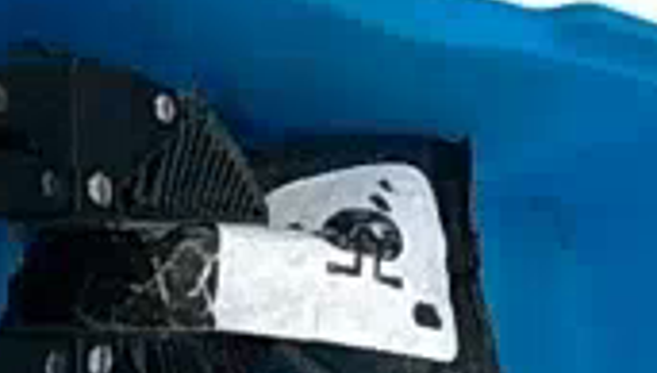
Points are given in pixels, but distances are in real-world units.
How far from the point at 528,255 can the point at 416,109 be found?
0.237ft

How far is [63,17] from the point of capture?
19.6cm

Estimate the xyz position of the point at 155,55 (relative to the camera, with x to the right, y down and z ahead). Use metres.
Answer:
(-0.038, -0.029, 0.210)

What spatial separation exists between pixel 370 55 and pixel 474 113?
0.04m

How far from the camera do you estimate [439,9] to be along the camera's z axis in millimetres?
209

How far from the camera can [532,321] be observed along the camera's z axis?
0.882 feet

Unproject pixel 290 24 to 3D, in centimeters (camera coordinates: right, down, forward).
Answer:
(-0.8, -3.6, 20.2)

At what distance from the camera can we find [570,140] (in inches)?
10.14

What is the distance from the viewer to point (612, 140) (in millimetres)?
256

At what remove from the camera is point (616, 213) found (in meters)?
0.27

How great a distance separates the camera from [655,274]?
25.5 cm

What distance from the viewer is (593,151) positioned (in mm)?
262

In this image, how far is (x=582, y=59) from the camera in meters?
0.22

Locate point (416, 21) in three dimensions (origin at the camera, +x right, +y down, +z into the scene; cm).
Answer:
(2.2, -4.0, 20.6)
